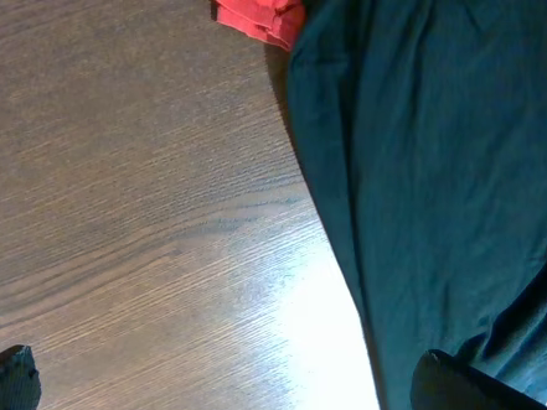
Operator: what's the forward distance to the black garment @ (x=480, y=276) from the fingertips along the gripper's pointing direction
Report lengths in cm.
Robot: About 21.7 cm.
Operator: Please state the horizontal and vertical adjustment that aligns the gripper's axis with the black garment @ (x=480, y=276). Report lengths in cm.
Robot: Right by 21.4 cm, down by 11.1 cm.
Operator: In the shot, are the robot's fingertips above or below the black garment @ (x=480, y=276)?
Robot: Below.
